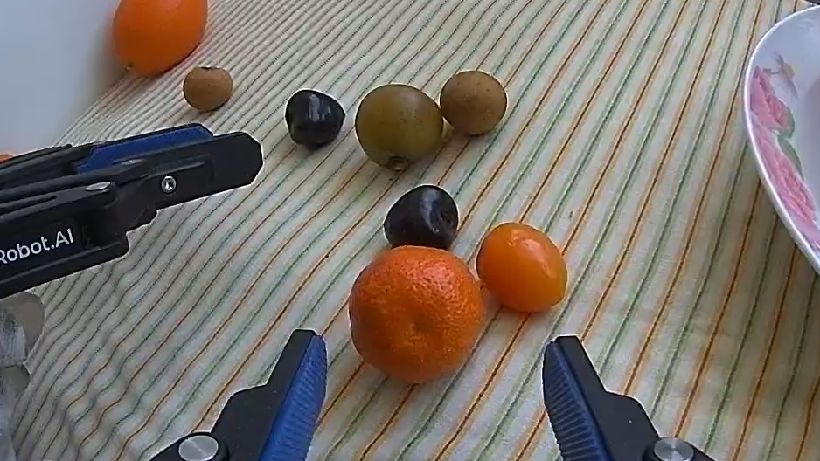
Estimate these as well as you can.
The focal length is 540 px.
Before the grasp: does the small orange fruit at 418,303 fit within a 5 cm grip aperture?
yes
